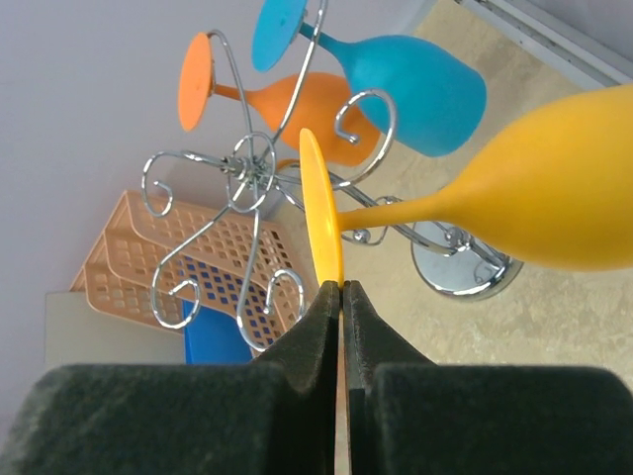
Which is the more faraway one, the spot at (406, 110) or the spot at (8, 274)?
The spot at (8, 274)
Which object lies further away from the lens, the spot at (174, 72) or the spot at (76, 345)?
The spot at (76, 345)
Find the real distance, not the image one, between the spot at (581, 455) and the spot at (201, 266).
27.6 inches
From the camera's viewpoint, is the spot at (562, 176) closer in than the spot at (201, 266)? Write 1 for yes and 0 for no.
1
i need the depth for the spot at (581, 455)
1.1 inches
